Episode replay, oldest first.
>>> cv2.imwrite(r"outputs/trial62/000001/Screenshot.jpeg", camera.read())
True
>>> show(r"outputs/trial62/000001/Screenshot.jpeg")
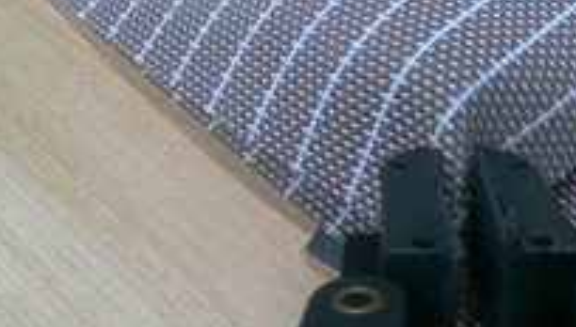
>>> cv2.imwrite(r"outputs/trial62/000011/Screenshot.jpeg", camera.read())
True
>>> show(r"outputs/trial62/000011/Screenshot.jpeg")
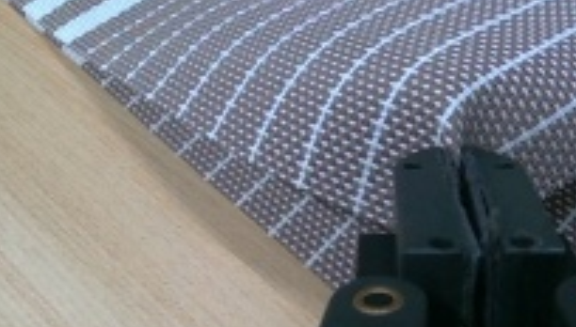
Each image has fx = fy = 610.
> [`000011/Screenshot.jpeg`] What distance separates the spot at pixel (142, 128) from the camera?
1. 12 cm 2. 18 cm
2. 18 cm
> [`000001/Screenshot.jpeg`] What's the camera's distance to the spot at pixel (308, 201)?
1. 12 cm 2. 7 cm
1. 12 cm
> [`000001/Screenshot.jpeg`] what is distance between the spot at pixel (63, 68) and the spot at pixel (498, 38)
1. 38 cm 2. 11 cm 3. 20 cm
2. 11 cm
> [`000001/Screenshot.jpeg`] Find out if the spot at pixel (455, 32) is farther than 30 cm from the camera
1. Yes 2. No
2. No
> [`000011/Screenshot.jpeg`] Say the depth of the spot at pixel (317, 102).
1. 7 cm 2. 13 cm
2. 13 cm
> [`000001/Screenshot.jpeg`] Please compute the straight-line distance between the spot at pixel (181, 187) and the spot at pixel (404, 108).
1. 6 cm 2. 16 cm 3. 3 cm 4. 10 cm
1. 6 cm
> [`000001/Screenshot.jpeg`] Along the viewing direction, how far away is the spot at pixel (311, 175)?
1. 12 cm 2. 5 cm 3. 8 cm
1. 12 cm
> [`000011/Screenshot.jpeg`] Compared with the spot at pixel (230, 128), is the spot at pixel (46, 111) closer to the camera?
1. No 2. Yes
1. No
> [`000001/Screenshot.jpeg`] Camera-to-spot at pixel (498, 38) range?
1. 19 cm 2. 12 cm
2. 12 cm
